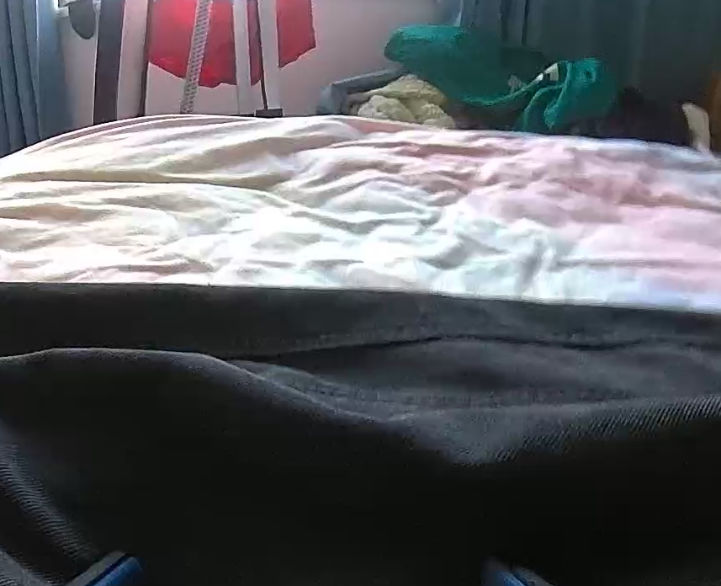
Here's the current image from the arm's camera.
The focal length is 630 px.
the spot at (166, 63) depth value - 125.7 cm
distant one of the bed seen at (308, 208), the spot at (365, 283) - the bed seen at (308, 208)
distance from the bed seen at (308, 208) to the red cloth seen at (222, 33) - 93.4 cm
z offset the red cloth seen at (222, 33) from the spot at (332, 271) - 85.8 cm
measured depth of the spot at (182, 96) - 129.6 cm
